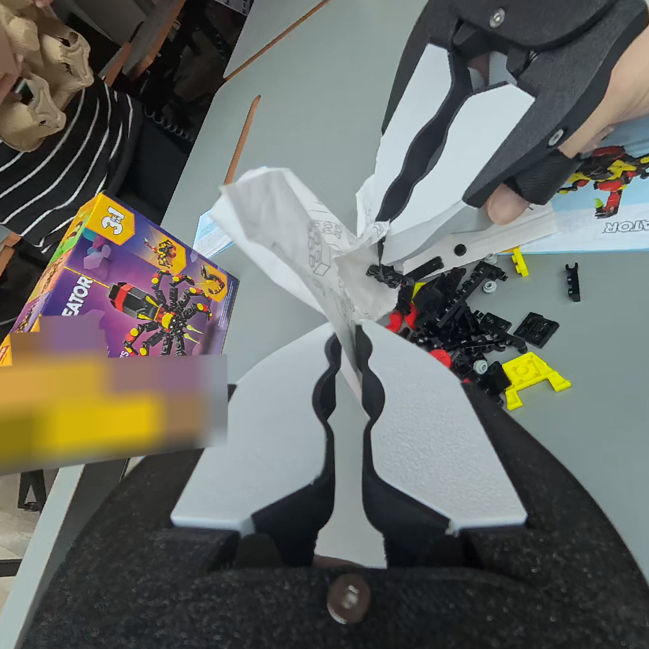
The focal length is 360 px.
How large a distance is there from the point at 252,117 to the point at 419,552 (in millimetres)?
676

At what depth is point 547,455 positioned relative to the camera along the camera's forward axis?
0.229 feet

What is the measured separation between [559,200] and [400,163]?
117 mm

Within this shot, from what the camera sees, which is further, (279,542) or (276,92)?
(276,92)

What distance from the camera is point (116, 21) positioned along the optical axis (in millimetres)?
4654

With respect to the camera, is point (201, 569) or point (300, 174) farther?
point (300, 174)

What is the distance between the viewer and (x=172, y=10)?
2276mm

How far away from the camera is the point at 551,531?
5.6 cm

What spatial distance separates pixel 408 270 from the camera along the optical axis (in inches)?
10.29

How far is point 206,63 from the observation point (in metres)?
3.520

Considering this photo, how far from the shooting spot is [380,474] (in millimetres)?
68

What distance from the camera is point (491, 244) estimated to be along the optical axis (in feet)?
0.757

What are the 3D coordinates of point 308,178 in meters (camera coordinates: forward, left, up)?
(0.416, 0.014, 0.159)

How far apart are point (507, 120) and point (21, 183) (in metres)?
0.826

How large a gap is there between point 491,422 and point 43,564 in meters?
0.522

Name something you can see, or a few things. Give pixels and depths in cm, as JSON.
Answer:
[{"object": "white paper bag", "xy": [295, 241], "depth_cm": 13.3}, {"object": "purple set box", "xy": [131, 292], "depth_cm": 31.2}, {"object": "yellow plate", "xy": [532, 378], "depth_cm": 17.8}]

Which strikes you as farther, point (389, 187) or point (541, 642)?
point (389, 187)

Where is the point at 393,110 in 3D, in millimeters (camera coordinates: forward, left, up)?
(181, -35, 103)
